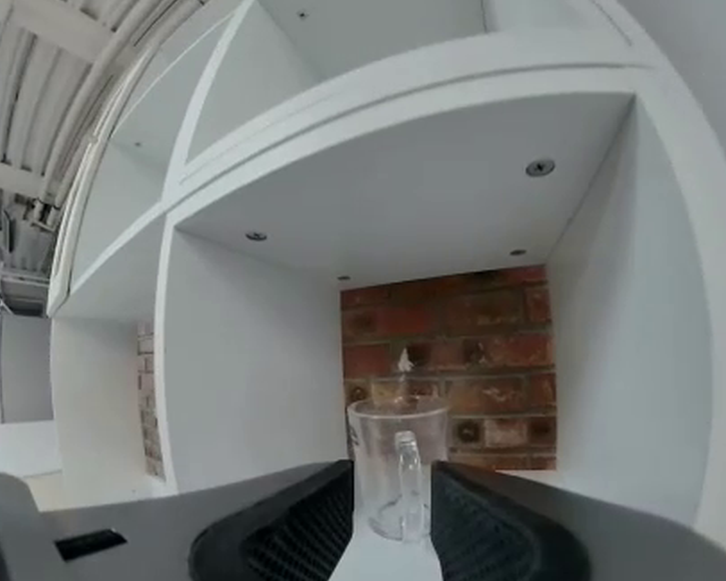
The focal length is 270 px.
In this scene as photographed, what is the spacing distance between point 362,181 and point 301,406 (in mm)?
221

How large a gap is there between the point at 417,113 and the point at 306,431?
0.283 m

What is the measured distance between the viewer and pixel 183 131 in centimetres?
20.3

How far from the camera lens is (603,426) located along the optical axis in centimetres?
11.3

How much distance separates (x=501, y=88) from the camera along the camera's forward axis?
8.9 cm

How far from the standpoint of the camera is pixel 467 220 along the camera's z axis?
0.605 ft

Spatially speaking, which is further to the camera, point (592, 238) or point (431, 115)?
point (592, 238)

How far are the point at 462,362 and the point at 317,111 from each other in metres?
0.344

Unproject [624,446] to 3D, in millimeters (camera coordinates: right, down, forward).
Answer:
(131, 74, 85)

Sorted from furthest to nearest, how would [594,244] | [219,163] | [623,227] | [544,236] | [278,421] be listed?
[278,421] → [544,236] → [219,163] → [594,244] → [623,227]

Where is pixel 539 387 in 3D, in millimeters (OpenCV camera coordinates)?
(239, 127, 305)

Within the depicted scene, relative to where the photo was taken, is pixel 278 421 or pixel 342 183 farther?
pixel 278 421

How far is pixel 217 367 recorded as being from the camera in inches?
7.26

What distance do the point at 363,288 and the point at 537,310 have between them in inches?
10.59

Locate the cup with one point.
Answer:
(397, 471)

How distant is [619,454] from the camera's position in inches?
3.49

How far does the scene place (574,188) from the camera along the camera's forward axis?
131 mm

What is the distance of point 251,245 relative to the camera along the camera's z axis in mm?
214
